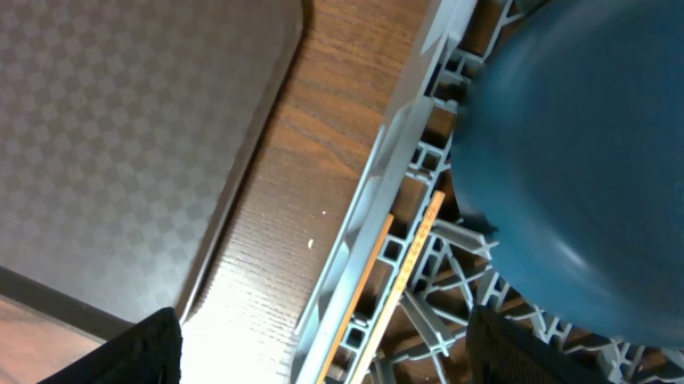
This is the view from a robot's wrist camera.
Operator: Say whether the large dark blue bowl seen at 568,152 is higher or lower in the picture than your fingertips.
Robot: higher
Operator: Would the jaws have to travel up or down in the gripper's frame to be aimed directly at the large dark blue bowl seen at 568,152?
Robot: up
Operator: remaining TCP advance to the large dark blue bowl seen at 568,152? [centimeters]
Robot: 9.0 centimeters
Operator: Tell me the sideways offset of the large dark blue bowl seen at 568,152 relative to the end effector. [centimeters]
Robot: right 11.4 centimeters
